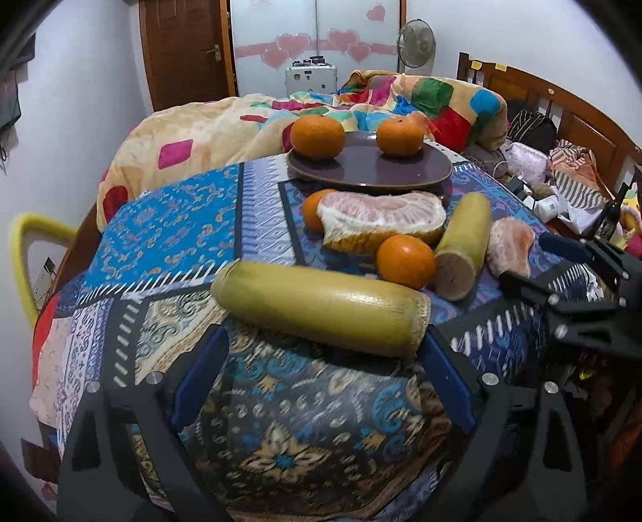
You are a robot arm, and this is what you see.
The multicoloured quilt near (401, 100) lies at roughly 687 millimetres from the camera.
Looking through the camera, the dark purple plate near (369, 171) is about 270 millimetres away.
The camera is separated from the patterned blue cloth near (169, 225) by 226 millimetres.
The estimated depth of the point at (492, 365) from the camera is 106 millimetres.
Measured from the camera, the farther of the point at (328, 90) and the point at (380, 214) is the point at (328, 90).
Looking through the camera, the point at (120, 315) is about 139 millimetres away.
